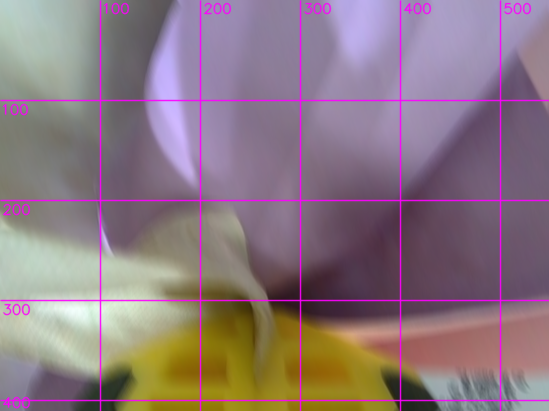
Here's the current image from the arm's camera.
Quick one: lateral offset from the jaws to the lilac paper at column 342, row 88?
right by 1.4 cm
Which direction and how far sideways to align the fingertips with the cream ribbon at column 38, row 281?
left by 3.0 cm
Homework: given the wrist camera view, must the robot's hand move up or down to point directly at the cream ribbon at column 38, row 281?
up
